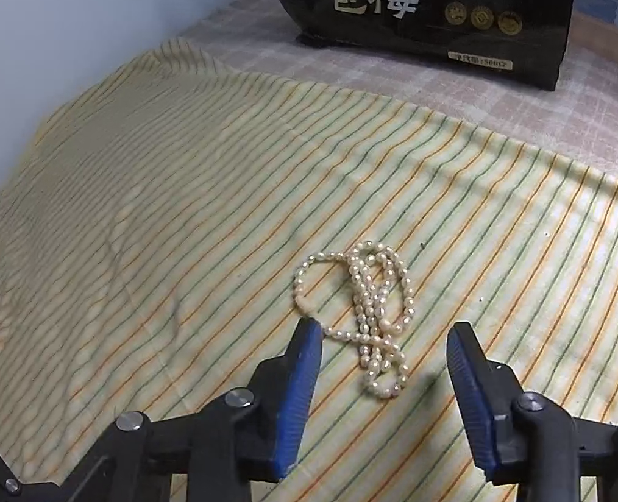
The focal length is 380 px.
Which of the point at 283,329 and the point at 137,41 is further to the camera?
the point at 137,41

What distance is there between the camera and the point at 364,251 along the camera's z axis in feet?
0.55

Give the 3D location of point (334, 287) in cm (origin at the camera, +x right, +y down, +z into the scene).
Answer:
(1.1, 1.6, 16.1)

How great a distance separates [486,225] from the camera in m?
0.16

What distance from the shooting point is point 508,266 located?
0.14 m

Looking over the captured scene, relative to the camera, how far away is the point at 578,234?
0.14 metres

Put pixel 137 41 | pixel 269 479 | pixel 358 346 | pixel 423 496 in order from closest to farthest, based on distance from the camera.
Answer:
pixel 269 479, pixel 423 496, pixel 358 346, pixel 137 41

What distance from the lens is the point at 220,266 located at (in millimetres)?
182

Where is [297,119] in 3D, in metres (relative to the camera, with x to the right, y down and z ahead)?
(-0.009, -0.083, 0.230)

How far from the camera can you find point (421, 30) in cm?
22.8

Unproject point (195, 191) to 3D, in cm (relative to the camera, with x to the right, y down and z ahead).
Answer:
(-6.9, -3.4, 21.6)

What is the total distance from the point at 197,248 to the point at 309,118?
107mm

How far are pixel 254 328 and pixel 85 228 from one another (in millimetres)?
156

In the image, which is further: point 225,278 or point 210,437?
point 225,278

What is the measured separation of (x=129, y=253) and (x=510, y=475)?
0.687ft

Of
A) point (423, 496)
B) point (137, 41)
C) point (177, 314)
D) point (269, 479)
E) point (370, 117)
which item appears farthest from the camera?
point (137, 41)

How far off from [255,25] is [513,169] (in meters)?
0.33

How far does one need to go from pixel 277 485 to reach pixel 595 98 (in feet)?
0.97

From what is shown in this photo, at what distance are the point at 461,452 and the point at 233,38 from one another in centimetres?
40.4

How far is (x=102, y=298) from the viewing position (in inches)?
7.50

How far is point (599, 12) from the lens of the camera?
0.29 m

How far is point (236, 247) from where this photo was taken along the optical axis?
0.610ft

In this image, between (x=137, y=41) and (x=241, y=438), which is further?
(x=137, y=41)
